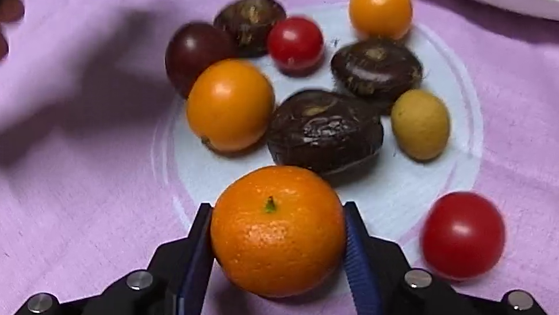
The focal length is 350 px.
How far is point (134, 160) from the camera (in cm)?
16.7
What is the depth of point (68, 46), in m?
0.254
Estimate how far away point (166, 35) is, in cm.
22.7
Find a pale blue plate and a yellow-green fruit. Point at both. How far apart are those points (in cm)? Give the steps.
Pale blue plate: pixel (452, 162), depth ≈ 13.5 cm
Yellow-green fruit: pixel (421, 124), depth ≈ 12.6 cm
Offset in the image plane ≈ 2.5 cm
Depth offset = 13.5 - 12.6 = 0.9 cm
Straight-line distance = √(offset in the image plane² + depth offset²) = √(2.5² + 0.9²) = 2.7 cm
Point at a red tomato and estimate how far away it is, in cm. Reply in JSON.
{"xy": [462, 235], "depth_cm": 9.4}
